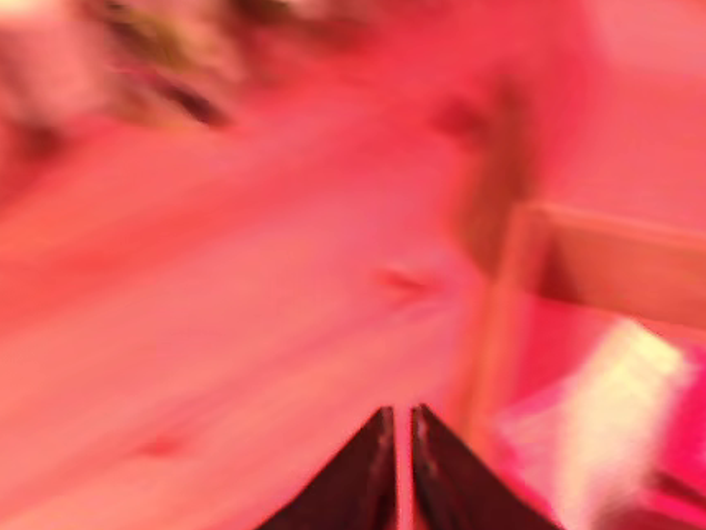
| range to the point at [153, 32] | 486 mm |
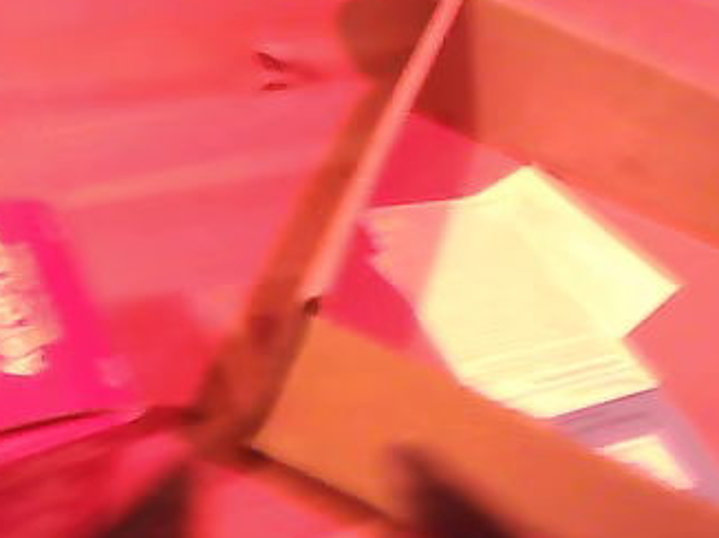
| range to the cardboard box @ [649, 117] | 421 mm |
